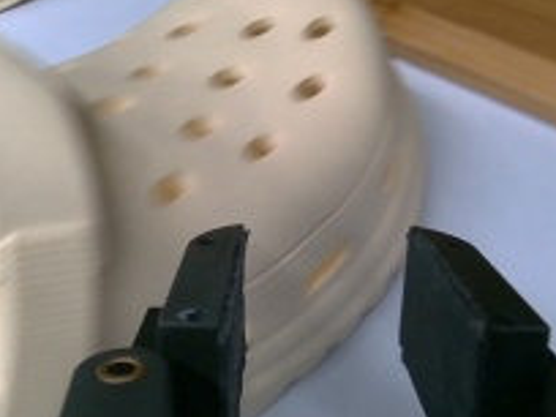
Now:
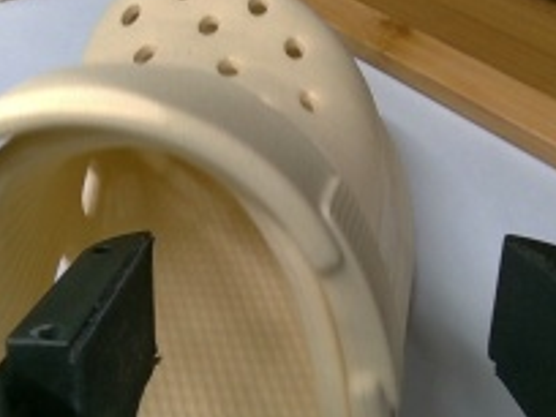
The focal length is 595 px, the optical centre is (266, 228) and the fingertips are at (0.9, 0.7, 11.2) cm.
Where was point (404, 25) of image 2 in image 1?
[394, 2]
